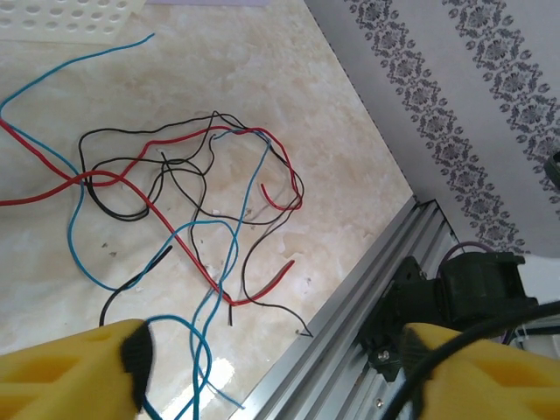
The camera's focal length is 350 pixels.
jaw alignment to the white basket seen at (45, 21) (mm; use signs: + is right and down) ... (-168, -88)
